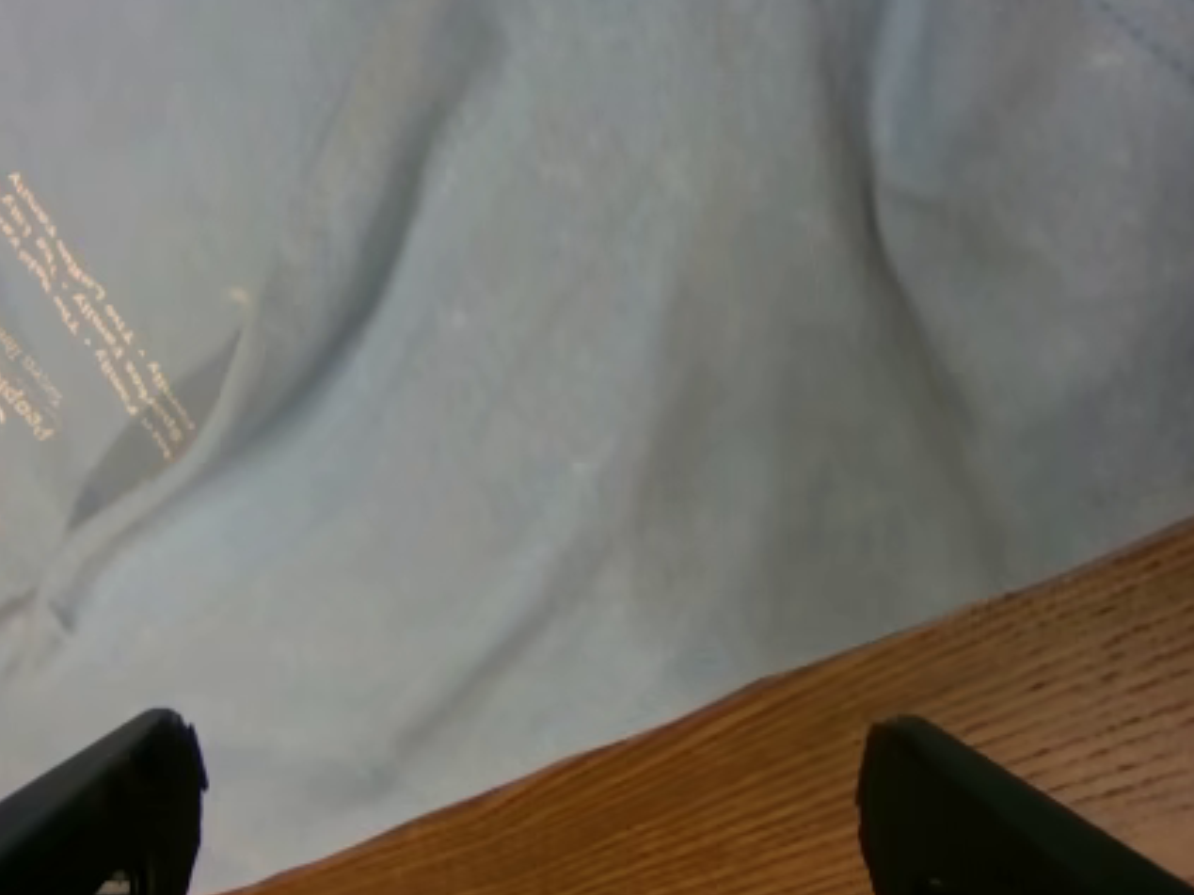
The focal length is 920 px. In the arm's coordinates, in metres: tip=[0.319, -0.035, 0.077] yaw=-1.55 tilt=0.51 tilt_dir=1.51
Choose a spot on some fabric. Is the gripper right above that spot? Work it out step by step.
Fabric: pixel (402, 334)
Going straight down, the gripper lands at: (768, 460)
Offset right in the image ≈ -0.083 m
Offset up in the image ≈ 0.011 m
Image right, in the arm's axes = (cos(yaw), sin(yaw)) = (cos(-1.55), sin(-1.55)) = (0.021, -1.000)
Image up, in the arm's axes = (-sin(yaw), cos(yaw)) = (1.000, 0.021)
Move = offset right · image right + offset up · image up = -0.083 · (0.021, -1.000) + 0.011 · (1.000, 0.021) = (0.009, 0.083) m
Goal = tip + move = (0.319, -0.035) + (0.009, 0.083) = (0.328, 0.048) m
Length of the move = √(0.009² + 0.083²) = 0.083 m
Lined up (within 0.02 m)? 0.083 ≥ 0.02, so no
